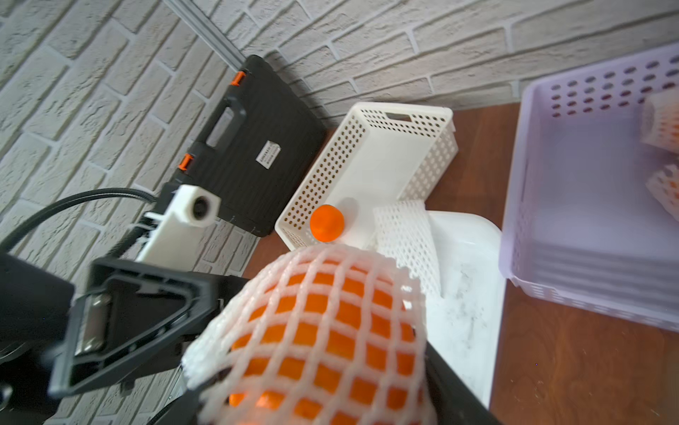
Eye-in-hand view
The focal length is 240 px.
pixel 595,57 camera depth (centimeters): 31.0
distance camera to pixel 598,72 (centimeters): 27.1
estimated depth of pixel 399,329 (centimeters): 6.7
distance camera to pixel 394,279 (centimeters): 7.6
